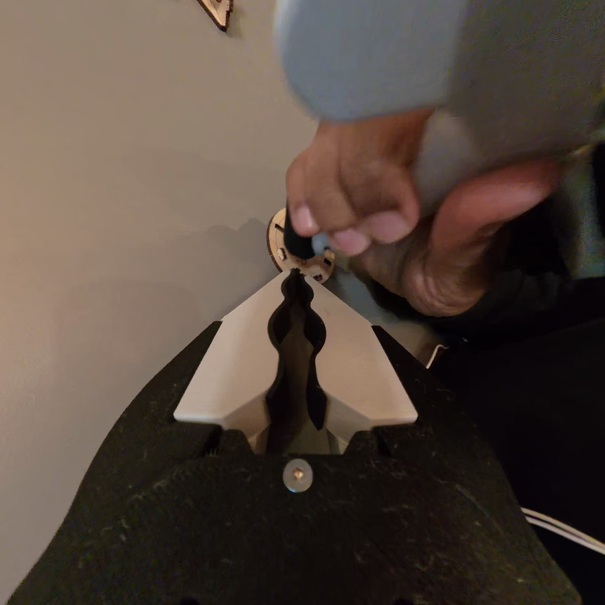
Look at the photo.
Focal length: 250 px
Which is the more distant of the point at (459, 248) and the point at (85, 187)?
A: the point at (85, 187)
B: the point at (459, 248)

A

Estimate the distance from the camera to the point at (420, 467).
A: 254 mm
B: 55 mm
C: 546 mm
D: 119 mm

B

Please tell me whether the point at (115, 240) or the point at (566, 207) is farther from the camera.
A: the point at (566, 207)
B: the point at (115, 240)

B

Is it the case that the point at (93, 520) is closer to the camera than the point at (232, 60)?
A: No
B: Yes

B

